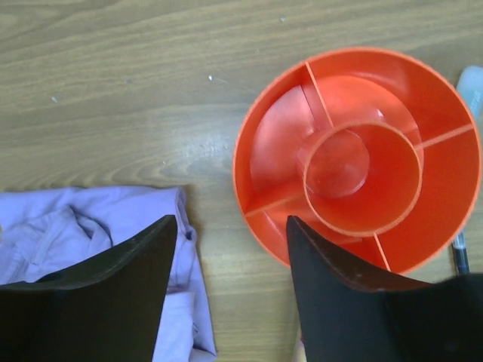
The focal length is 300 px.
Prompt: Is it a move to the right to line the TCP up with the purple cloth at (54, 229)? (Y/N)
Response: N.

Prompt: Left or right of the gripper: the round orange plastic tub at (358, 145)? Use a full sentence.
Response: From the hand's current position, the round orange plastic tub is to the right.

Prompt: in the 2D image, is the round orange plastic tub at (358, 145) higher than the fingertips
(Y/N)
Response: Y.

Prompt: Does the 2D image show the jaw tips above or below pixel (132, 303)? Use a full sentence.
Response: In the 2D image, the jaw tips are above pixel (132, 303).

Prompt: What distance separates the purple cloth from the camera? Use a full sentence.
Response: The distance between the lens and the purple cloth is 276 millimeters.

